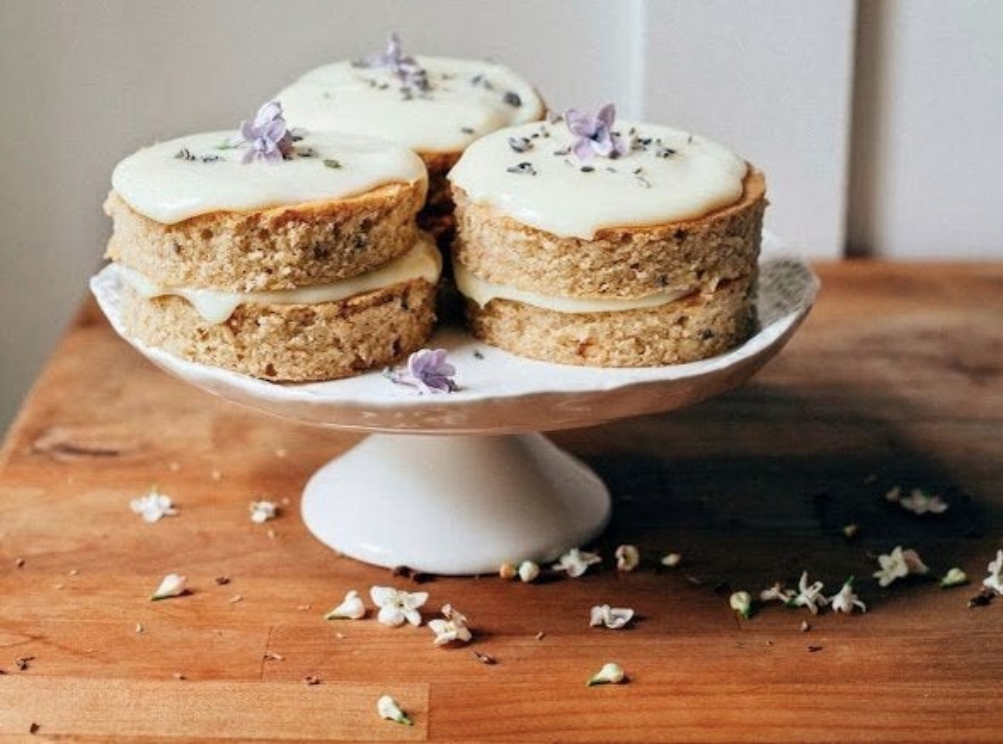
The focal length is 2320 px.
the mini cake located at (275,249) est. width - 3.9 inches
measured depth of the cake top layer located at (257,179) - 27.6 inches
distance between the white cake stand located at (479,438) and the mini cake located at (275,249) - 4.4 inches
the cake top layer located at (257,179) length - 3.7 inches
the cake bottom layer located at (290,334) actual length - 3.6 inches
